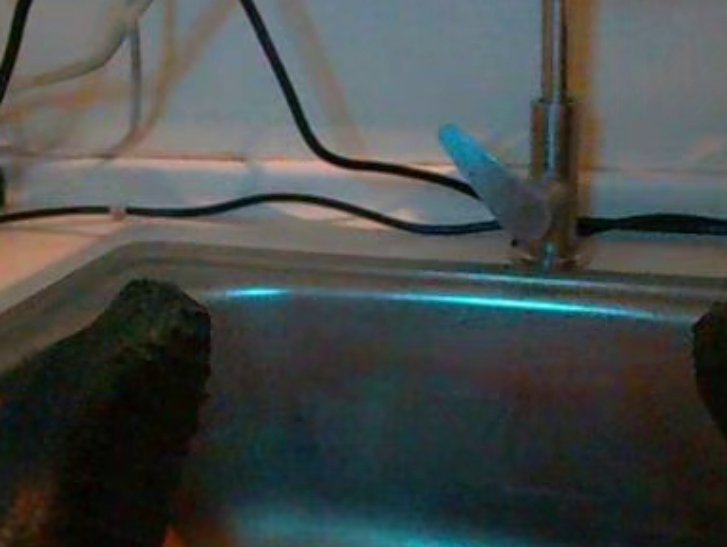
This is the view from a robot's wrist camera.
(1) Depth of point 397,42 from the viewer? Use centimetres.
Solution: Around 45 centimetres
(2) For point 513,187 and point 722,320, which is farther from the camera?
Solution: Point 513,187
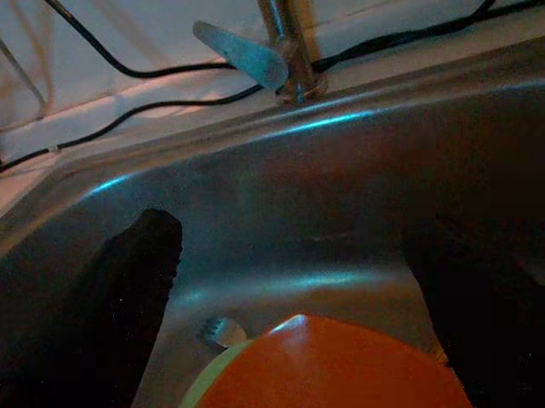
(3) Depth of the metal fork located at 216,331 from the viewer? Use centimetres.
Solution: Around 34 centimetres
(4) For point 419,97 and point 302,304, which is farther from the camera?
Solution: Point 302,304
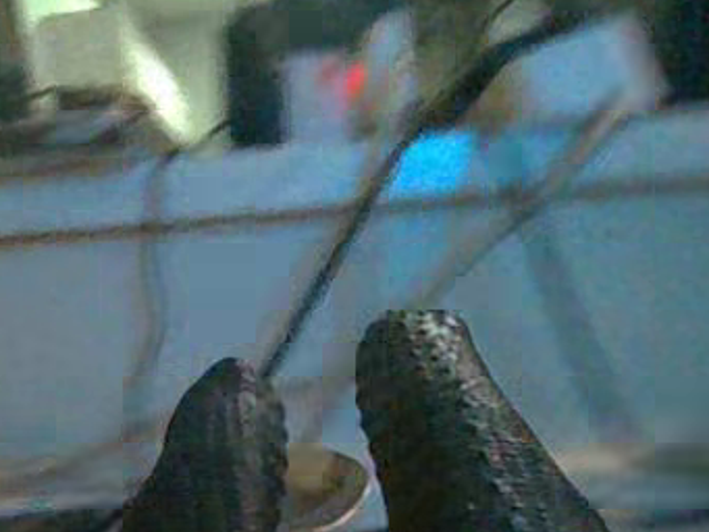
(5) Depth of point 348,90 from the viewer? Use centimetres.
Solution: Around 51 centimetres
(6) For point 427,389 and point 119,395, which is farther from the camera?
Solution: Point 119,395
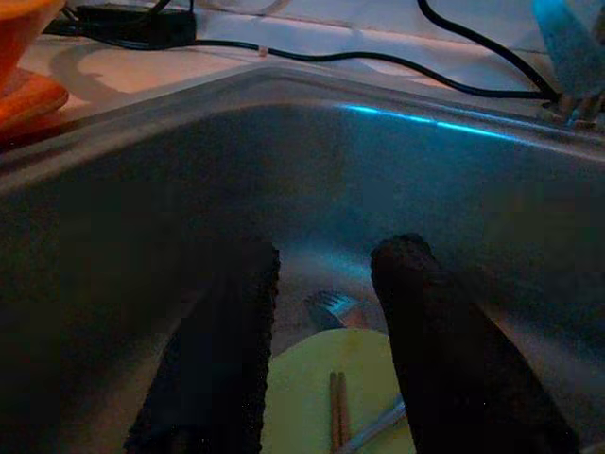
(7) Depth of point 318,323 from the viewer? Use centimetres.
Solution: Around 34 centimetres
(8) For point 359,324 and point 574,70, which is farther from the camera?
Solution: Point 359,324
